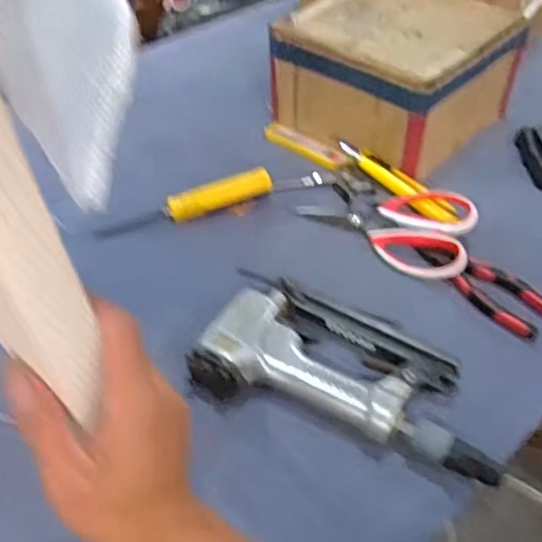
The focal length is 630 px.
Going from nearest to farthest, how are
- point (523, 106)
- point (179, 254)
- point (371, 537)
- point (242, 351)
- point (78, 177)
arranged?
point (78, 177) < point (371, 537) < point (242, 351) < point (179, 254) < point (523, 106)

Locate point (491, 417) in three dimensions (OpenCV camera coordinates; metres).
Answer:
(0.185, 0.123, 0.533)

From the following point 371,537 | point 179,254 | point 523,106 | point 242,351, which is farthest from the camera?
point 523,106

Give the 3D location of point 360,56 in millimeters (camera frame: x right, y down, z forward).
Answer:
(96, -231, 695)

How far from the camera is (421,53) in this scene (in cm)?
70.1

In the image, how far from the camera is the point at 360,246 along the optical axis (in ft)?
2.153

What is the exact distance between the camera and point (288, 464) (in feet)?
1.595

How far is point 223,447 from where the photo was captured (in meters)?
0.495

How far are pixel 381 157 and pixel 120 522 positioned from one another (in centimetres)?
52.5

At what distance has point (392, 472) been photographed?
493 millimetres

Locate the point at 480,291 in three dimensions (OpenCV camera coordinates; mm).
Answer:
(201, 20, 612)

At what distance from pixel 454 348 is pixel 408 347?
0.051 meters

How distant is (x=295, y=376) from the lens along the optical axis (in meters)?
0.513

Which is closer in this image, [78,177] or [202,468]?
[78,177]

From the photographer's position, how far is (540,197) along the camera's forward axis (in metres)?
0.709

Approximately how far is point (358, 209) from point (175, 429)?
41.0cm

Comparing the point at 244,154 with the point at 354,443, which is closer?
the point at 354,443

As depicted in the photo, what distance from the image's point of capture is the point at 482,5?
0.805 m

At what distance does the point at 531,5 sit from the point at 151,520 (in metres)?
0.879

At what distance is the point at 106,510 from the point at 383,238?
42.9 cm

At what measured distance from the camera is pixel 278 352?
53.0 cm

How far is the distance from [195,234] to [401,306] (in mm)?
230

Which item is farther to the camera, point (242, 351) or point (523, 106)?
point (523, 106)
